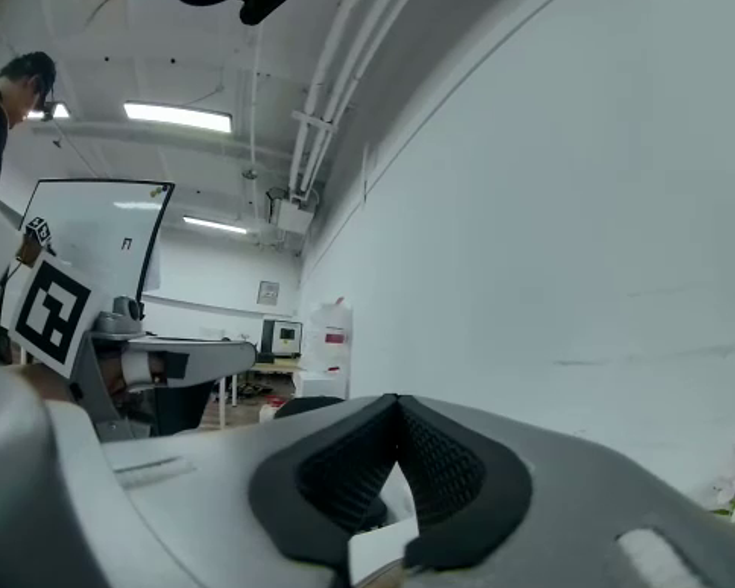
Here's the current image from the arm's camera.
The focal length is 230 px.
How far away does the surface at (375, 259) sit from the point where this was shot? About 1.252 metres
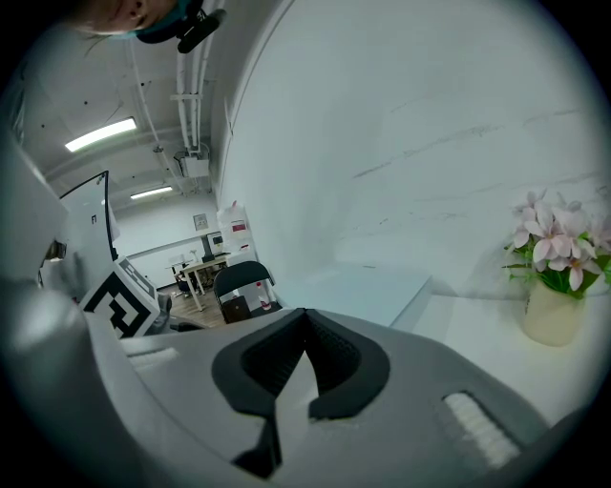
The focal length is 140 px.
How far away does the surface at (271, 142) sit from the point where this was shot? About 0.646 metres
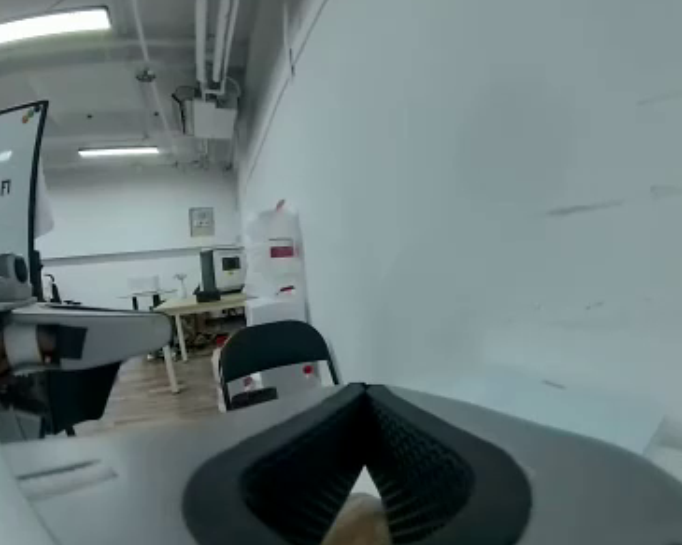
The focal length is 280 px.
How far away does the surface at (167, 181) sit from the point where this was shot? About 4.595 metres
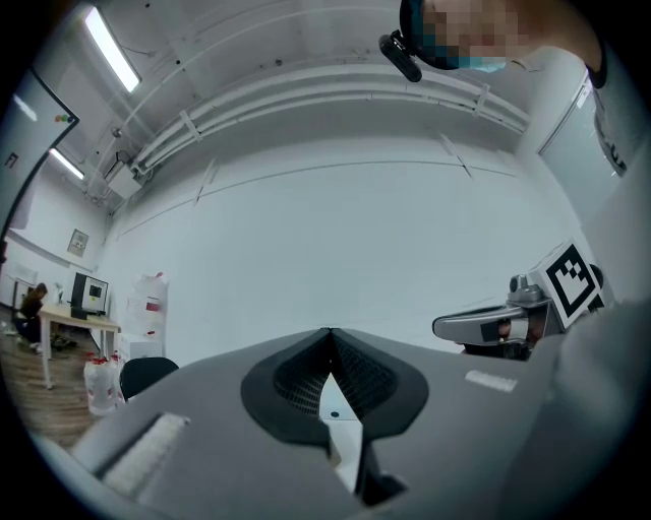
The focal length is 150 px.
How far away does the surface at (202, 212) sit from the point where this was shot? About 1.064 metres
